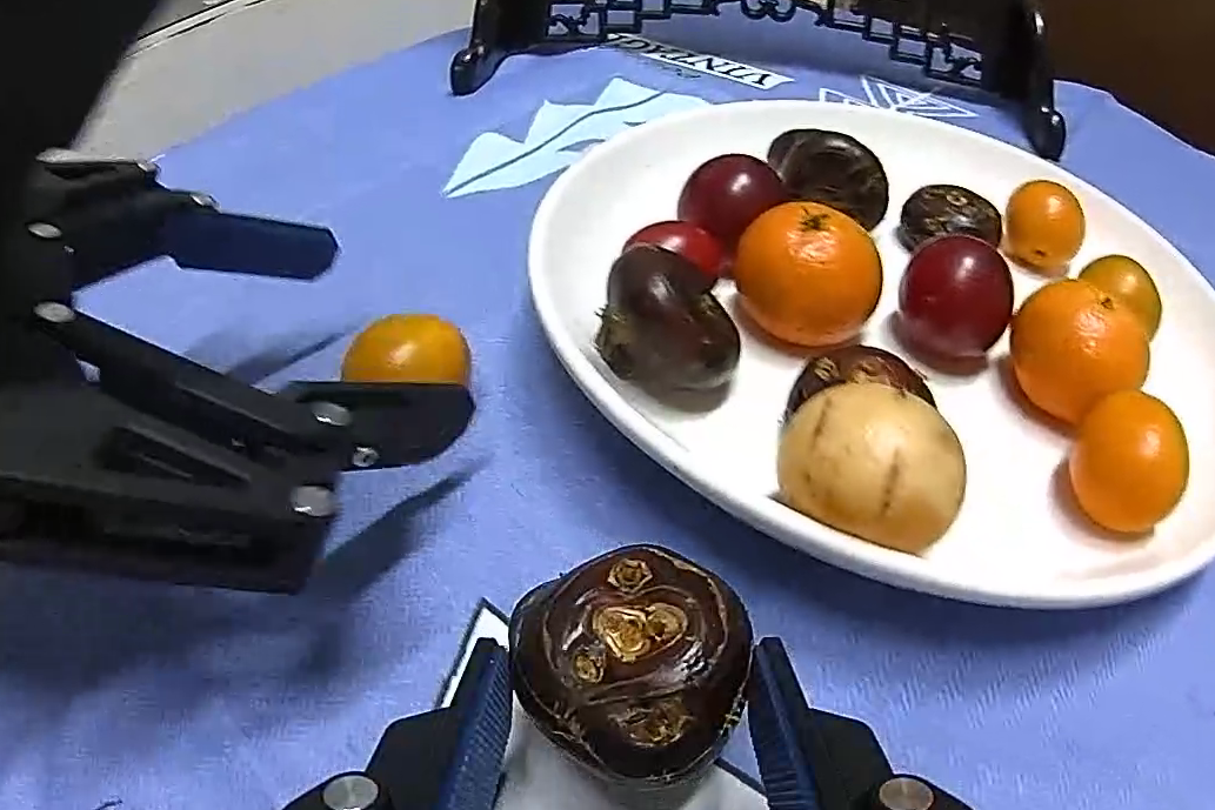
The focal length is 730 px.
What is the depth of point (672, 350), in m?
0.176
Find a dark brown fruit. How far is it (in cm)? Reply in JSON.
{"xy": [633, 675], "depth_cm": 10.9}
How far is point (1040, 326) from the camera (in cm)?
18.5
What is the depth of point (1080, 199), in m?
0.257
